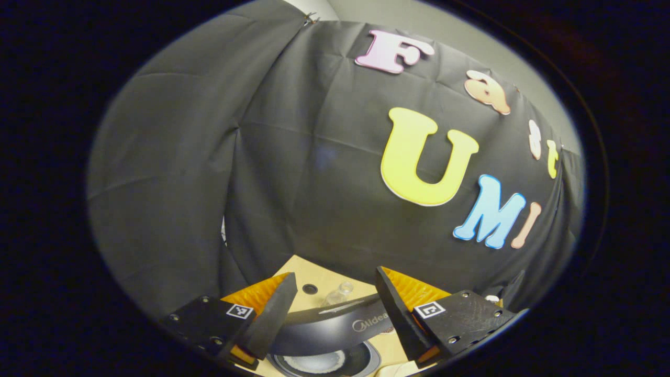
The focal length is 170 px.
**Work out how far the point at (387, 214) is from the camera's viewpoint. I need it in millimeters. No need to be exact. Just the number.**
629

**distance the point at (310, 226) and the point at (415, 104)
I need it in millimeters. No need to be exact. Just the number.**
737

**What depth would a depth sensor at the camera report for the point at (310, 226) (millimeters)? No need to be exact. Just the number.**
721

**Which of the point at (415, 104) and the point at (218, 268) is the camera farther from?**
point at (218, 268)

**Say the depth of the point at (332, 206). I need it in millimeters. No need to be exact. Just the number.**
674

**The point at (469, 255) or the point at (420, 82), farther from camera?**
point at (469, 255)

